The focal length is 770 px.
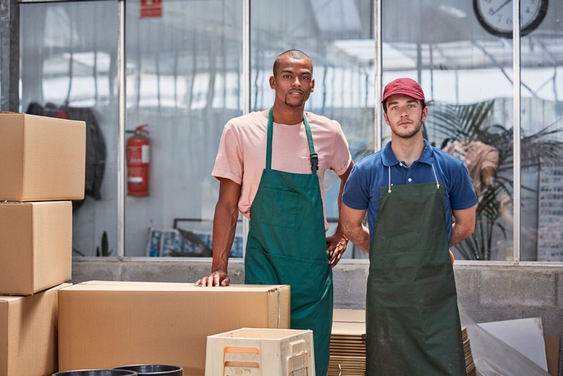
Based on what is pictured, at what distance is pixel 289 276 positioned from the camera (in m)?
3.21

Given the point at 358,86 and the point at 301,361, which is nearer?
the point at 301,361

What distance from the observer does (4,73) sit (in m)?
6.05

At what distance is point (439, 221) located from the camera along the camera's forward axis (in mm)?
3088

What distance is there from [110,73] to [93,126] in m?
0.43

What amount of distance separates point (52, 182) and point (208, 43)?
3131mm

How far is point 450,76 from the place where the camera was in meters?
5.59

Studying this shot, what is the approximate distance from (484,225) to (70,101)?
3.32m

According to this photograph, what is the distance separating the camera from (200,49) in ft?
19.5

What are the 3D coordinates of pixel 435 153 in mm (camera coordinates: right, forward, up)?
(633, 3174, 141)

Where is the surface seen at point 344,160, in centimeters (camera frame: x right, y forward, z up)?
(29, 355, 13)

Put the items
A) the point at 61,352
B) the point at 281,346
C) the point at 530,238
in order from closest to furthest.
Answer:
the point at 281,346
the point at 61,352
the point at 530,238

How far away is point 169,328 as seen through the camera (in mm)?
2924

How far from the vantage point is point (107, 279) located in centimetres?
589

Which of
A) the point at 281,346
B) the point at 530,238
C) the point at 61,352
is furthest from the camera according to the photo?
the point at 530,238

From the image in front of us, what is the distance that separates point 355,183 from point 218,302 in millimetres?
773

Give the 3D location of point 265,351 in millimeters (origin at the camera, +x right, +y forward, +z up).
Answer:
(-52, 2525, -536)

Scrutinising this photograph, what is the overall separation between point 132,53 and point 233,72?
828 millimetres

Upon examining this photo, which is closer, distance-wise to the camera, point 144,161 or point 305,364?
point 305,364

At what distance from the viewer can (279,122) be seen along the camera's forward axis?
3363mm

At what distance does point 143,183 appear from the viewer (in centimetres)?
598

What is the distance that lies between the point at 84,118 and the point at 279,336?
12.4ft

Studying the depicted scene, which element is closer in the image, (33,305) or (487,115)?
(33,305)
